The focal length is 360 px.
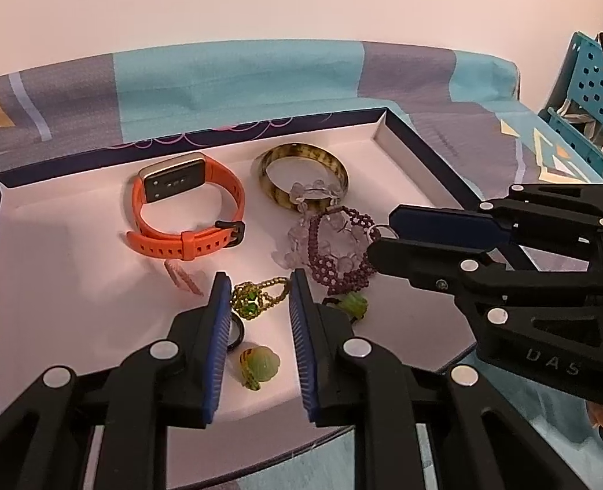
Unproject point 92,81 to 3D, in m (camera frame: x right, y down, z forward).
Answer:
(-0.167, -0.128, 0.227)

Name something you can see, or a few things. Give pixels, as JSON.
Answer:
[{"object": "gold chain", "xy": [255, 298]}]

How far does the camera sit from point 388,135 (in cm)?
27.9

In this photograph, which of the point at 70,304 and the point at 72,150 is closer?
the point at 70,304

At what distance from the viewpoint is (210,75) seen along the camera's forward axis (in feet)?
0.908

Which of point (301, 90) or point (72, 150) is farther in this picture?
point (301, 90)

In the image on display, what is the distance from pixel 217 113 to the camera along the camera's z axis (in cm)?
29.1

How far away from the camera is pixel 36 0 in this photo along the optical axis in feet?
0.540

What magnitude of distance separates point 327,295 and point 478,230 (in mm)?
83

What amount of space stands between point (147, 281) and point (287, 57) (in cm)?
24.4

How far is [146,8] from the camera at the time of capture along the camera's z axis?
0.221 m

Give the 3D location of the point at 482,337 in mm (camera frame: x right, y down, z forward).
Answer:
(60, 32, 104)

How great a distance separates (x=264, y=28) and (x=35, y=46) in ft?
0.687

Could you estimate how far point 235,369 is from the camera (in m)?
0.157

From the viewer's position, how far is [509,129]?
0.379m

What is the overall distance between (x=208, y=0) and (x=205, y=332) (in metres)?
0.278

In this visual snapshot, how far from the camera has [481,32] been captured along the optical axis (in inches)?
16.28

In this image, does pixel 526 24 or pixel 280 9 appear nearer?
pixel 280 9
